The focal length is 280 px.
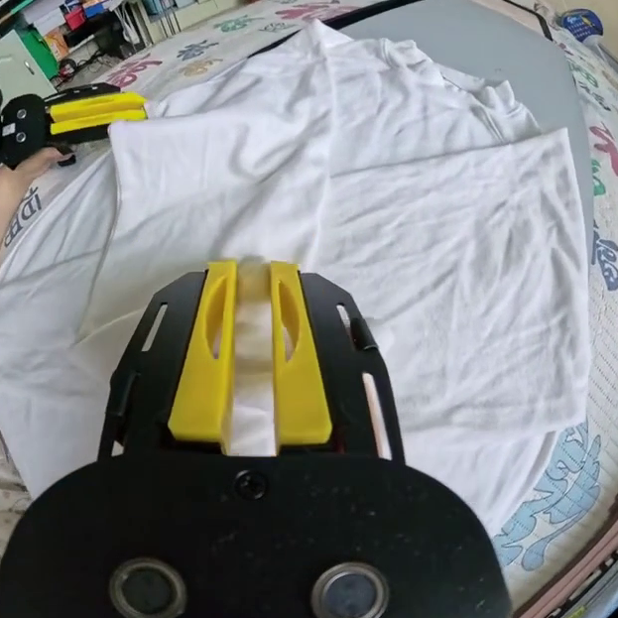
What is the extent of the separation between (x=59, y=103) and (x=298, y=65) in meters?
0.38

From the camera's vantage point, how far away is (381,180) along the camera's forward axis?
263 millimetres

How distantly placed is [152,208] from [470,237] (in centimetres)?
32.1

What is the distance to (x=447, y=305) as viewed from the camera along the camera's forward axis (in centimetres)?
22.8

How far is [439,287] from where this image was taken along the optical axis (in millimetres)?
232

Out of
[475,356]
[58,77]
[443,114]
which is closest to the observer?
[475,356]

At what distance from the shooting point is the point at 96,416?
19.6 cm

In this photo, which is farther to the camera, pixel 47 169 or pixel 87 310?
pixel 47 169

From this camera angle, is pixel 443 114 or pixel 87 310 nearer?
pixel 87 310

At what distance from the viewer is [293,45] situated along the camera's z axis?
1.160ft

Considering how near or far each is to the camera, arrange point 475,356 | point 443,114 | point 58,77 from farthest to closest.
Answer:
point 58,77 → point 443,114 → point 475,356

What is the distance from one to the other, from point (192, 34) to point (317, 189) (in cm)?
69.7

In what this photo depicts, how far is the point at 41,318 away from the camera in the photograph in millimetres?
218

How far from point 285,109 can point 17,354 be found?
44.7 cm

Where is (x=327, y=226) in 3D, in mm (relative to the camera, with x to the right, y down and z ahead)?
(18, -73, 246)

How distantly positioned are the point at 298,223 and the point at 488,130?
0.30 meters

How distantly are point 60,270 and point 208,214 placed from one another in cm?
19.0

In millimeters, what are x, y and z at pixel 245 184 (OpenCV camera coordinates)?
(-61, -124, 257)

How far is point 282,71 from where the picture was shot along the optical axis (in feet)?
1.08

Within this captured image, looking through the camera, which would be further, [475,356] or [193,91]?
[193,91]

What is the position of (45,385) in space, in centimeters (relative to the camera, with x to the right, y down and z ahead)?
(-26.1, 9.0, 20.1)

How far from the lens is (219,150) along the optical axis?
0.877 feet

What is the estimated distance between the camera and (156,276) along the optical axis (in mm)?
230
